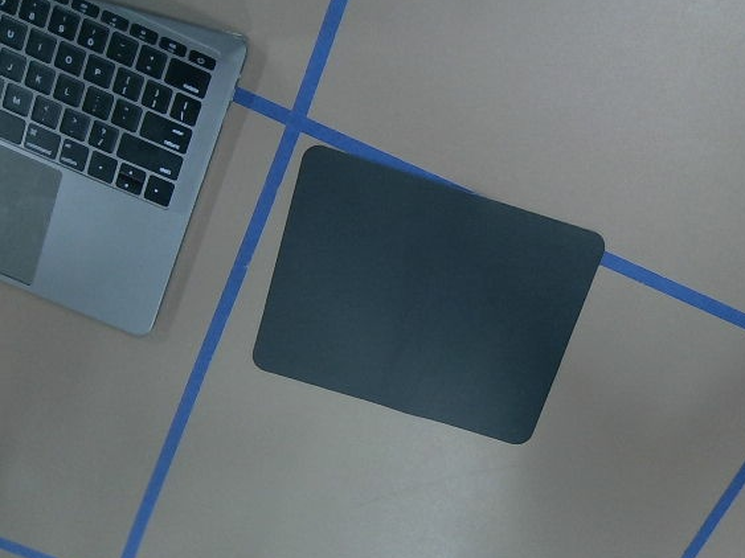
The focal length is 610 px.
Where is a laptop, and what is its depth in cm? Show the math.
Position in the image: (115, 93)
Opposite edges: (34, 292), (123, 5)
Apparent size = √((123 − 34)² + (292 − 5)²) = 300 px
True size ≈ 20.2 cm
Distance from the camera = focal length × true size / apparent size = 610 × 20.2 / 300 = 41.1 cm
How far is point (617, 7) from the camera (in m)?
0.374
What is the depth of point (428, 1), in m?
0.376
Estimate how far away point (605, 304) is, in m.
0.421
